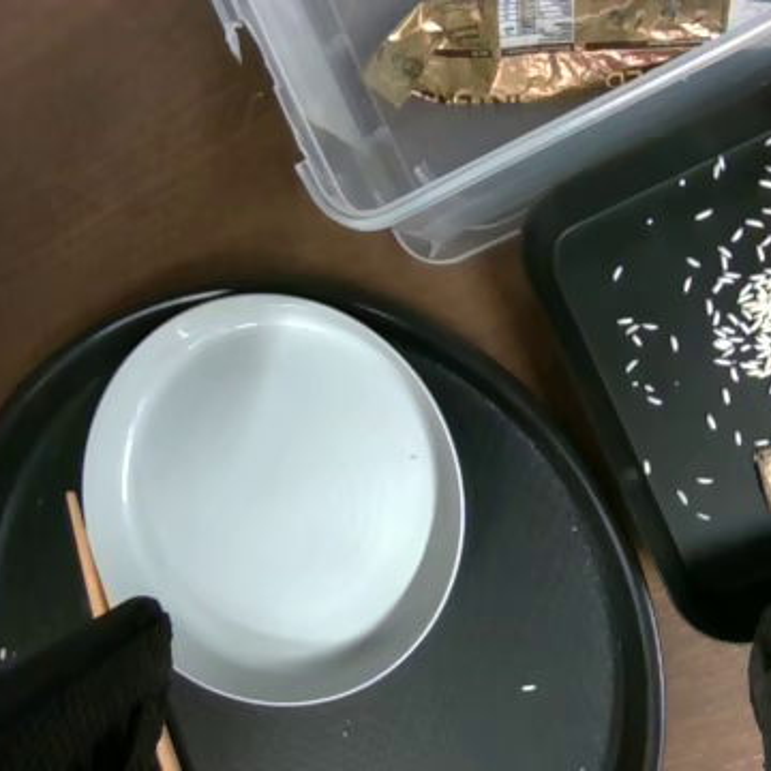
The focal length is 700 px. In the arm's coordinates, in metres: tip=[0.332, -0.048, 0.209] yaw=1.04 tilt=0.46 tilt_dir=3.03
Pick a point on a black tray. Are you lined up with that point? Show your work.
Black tray: pixel (545, 622)
Where the gripper would land: (552, 460)
Error right in the picture: about -0.003 m
Error up in the picture: about -0.072 m
Picture right, in the arm's axes = (cos(yaw), sin(yaw)) = (cos(1.04), sin(1.04)) = (0.506, 0.862)
Picture up, in the arm's axes = (-sin(yaw), cos(yaw)) = (-0.862, 0.506)
Move = error right * picture right + error up * picture up = -0.003 * (0.506, 0.862) + (-0.072) * (-0.862, 0.506) = (0.061, -0.039) m
Target = tip + move = (0.332, -0.048) + (0.061, -0.039) = (0.393, -0.087) m
Length of the move = sqrt(0.061^2 + (-0.039)^2) = 0.072 m
Lined up (within 0.02 m)? 0.072 >= 0.02, so no
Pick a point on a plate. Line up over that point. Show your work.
Plate: pixel (275, 480)
Where the gripper would land: (552, 460)
Error right in the picture: about -0.130 m
Error up in the picture: about -0.015 m
Picture right, in the arm's axes = (cos(yaw), sin(yaw)) = (cos(1.04), sin(1.04)) = (0.506, 0.862)
Picture up, in the arm's axes = (-sin(yaw), cos(yaw)) = (-0.862, 0.506)
Move = error right * picture right + error up * picture up = -0.130 * (0.506, 0.862) + (-0.015) * (-0.862, 0.506) = (-0.053, -0.120) m
Target = tip + move = (0.332, -0.048) + (-0.053, -0.120) = (0.279, -0.168) m
Length of the move = sqrt((-0.053)^2 + (-0.120)^2) = 0.131 m
Lined up to begin with (within 0.02 m)? 0.131 >= 0.02, so no
